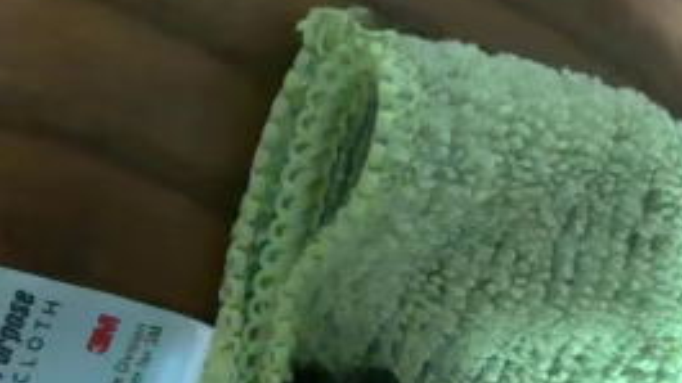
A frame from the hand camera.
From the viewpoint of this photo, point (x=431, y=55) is 9.2 cm away.
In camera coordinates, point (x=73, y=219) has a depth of 8.4 cm.
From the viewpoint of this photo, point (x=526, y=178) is 10.1 cm away.
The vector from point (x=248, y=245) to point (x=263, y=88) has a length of 1.7 cm.
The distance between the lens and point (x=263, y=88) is 8.9 cm.
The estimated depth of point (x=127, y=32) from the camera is 8.1 cm.
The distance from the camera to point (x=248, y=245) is 9.1 cm.
